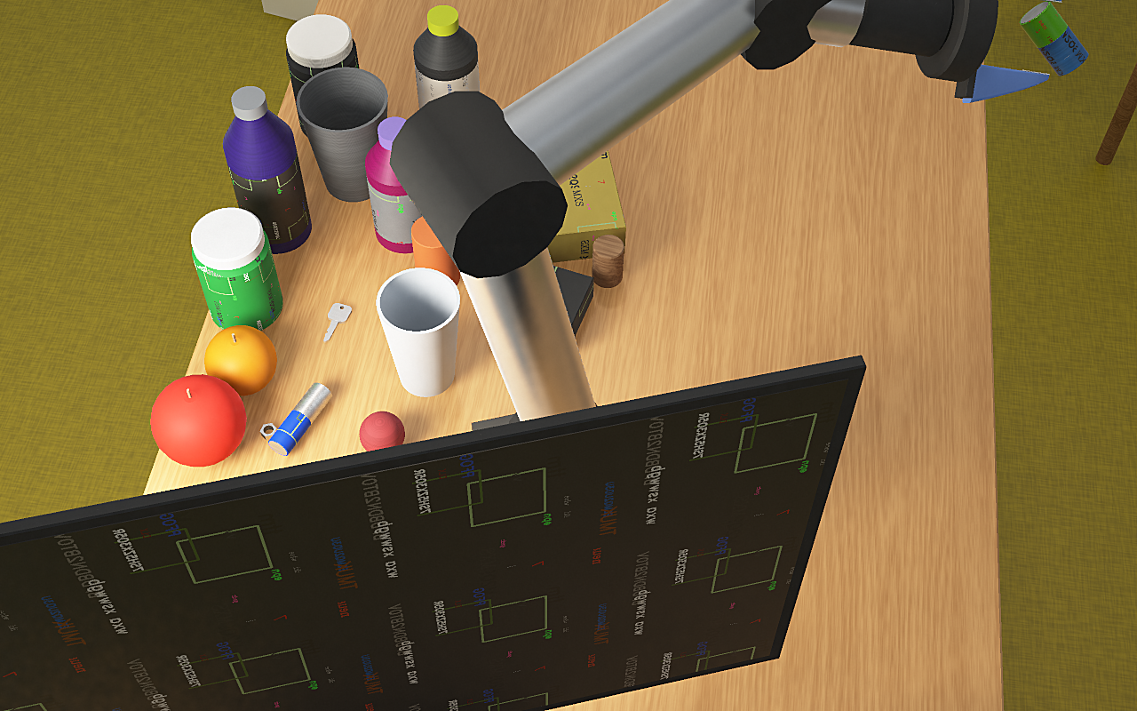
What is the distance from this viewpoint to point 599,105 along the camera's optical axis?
0.895m

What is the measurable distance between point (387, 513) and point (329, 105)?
747 mm

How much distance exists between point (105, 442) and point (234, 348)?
1.009 meters

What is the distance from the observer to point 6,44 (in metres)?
2.705

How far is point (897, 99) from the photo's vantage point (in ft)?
5.119

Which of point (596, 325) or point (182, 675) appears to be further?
point (596, 325)

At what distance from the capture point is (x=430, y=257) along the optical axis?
4.461 ft

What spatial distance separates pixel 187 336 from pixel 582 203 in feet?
3.619

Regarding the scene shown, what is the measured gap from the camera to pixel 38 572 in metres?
0.756

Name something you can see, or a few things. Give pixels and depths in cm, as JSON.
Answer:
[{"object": "key", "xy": [337, 318], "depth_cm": 138.4}]

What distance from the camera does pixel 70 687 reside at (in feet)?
2.837

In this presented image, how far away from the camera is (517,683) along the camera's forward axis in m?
1.014

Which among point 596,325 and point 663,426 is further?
point 596,325

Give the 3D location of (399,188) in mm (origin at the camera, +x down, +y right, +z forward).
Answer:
(-153, -155, 1358)

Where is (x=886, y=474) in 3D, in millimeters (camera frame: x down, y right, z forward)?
(104, 278, 1294)

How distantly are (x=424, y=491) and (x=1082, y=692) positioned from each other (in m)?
1.488

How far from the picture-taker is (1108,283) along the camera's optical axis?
2402 mm
